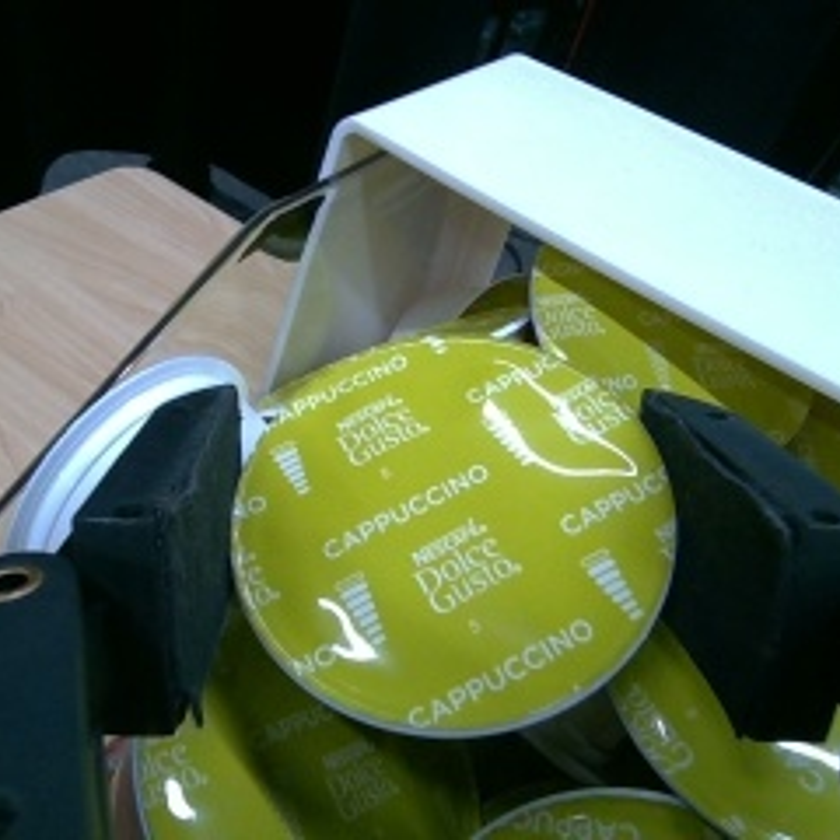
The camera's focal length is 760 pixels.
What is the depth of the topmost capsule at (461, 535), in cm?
8.7
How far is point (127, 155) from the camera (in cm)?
152.1
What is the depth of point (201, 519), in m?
0.08
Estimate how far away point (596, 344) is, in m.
0.12
